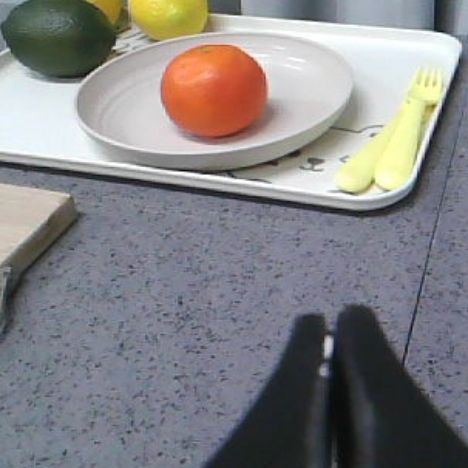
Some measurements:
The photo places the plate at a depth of 607 mm.
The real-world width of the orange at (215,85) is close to 70 mm.
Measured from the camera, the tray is 578 mm away.
